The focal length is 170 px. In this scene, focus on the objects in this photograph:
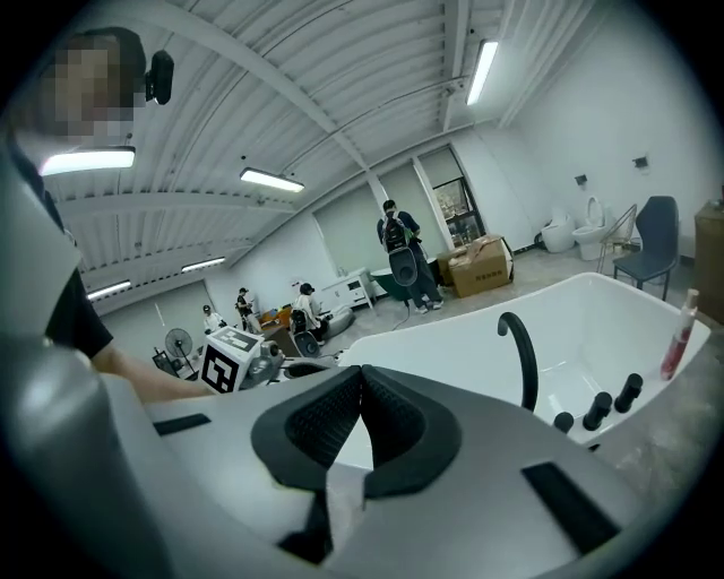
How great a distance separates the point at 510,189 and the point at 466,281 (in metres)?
2.28

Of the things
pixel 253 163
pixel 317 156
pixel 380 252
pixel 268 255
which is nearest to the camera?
pixel 253 163

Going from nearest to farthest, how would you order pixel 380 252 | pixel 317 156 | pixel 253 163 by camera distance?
pixel 253 163, pixel 317 156, pixel 380 252

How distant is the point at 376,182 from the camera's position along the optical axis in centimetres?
318.9

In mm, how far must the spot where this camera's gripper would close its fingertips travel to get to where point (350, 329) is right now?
2842

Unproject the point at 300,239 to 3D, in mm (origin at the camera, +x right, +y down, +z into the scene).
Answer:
(-1603, -1155, 3957)

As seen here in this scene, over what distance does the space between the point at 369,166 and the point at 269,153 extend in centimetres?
189.0

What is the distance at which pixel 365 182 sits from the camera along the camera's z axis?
3286mm

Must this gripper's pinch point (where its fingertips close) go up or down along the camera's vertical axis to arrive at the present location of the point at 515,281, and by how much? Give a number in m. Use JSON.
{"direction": "up", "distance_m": 0.125}

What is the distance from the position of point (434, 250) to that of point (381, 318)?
70.85 inches

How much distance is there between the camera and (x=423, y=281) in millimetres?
2218

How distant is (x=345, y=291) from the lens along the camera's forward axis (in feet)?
11.67

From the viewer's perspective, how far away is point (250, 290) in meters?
4.96

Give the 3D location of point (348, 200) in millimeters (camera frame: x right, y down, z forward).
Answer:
(-372, -1884, 3524)

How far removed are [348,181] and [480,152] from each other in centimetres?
272.8

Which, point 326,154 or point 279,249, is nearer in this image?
point 326,154

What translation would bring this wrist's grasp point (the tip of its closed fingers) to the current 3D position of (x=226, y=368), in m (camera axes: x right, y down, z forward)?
(-0.154, 0.042, 0.048)

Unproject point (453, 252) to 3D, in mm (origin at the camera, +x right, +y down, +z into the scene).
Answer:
(1450, -560, 2646)

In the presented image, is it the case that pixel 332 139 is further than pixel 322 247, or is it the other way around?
pixel 322 247

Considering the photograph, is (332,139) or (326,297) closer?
(332,139)

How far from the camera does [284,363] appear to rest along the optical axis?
22.9cm

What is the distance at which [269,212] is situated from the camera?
3.42 metres

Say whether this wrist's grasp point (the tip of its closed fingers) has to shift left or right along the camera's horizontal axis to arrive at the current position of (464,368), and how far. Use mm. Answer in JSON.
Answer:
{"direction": "right", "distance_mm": 558}

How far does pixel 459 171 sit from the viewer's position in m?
2.79

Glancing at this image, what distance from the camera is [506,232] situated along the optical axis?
106.21 inches

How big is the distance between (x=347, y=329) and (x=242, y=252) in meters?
4.20

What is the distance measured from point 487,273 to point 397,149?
268.4cm
